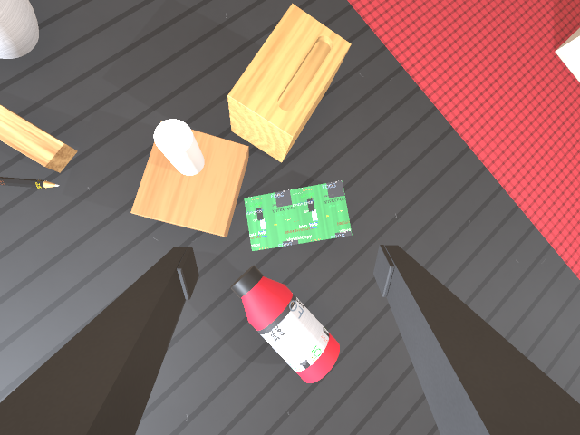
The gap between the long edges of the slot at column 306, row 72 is 1.5 cm.
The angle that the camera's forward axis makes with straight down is 11 deg.
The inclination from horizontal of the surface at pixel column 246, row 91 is 0 deg.
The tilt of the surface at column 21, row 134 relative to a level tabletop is 0 deg.
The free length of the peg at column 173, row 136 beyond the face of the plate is 5.5 cm.
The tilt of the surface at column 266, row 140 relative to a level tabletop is 90 deg.
